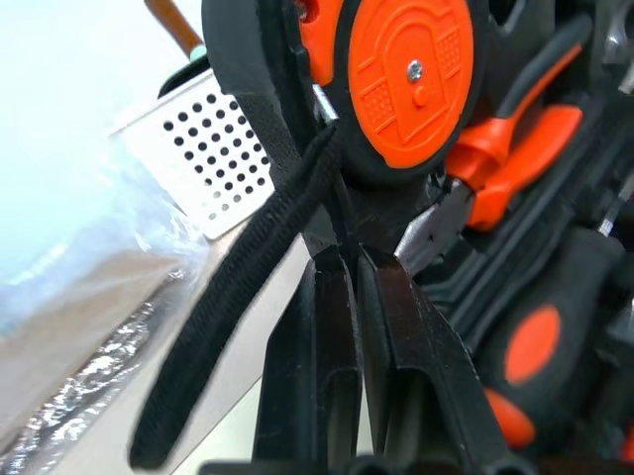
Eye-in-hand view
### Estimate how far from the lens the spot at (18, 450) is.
219 millimeters or so.

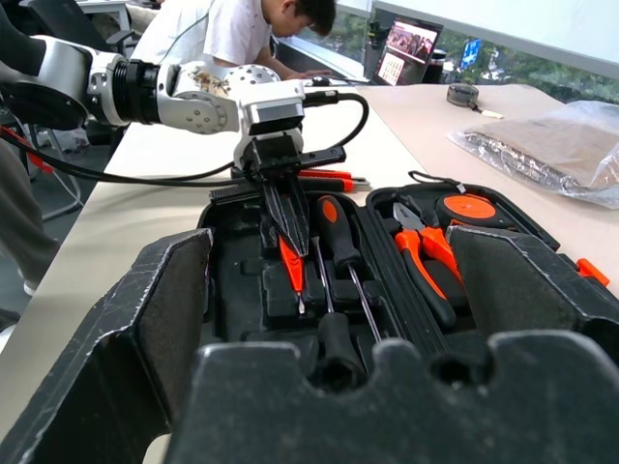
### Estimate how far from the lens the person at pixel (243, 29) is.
1029 millimeters or so.

